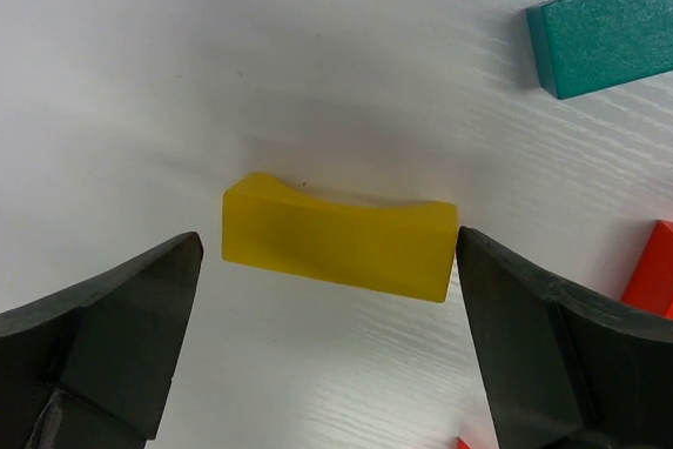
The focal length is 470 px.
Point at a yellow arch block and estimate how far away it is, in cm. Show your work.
Location: (280, 229)
Edges: (223, 217), (452, 254)
Span in pixels = √((452 − 223)² + (254 − 217)²) = 232 px
True span ≈ 7.4 cm
Distance from the camera = focal length × true span / span in pixels = 470 × 7.4 / 232 = 15.0 cm
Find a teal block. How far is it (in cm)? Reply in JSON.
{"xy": [643, 25], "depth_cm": 11.1}
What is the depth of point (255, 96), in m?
0.162
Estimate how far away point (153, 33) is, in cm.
16.2
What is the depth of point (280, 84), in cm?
15.9
